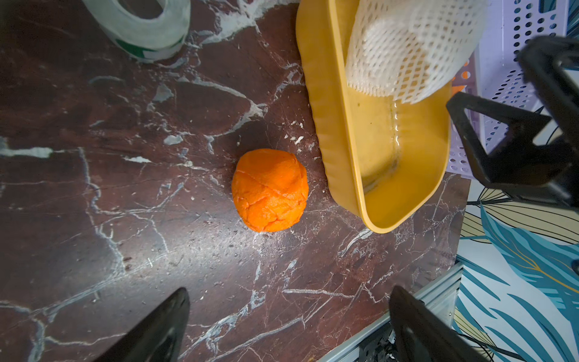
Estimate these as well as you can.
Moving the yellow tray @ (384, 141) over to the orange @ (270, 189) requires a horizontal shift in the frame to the left.
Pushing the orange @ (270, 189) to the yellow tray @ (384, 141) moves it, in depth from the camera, farther
